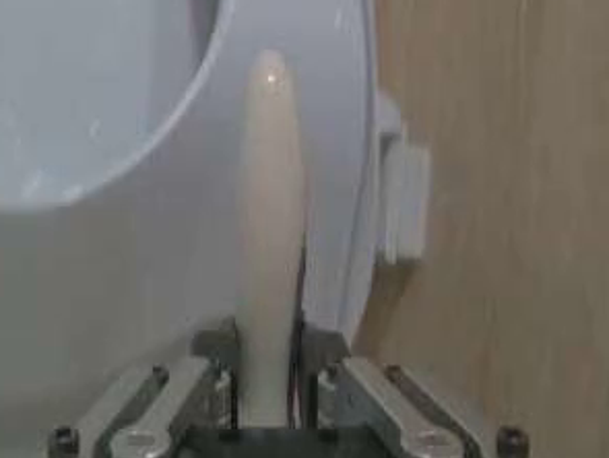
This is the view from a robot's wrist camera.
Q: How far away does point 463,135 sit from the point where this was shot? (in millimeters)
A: 707 mm from the camera.
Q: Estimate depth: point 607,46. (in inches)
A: Point 607,46 sits about 23.4 in away.
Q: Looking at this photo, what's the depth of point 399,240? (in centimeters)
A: Maybe 73.3 cm.
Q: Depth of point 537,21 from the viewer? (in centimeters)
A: Close to 64.9 cm.
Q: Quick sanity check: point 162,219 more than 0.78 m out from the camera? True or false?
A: false
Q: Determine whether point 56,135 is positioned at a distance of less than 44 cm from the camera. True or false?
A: true
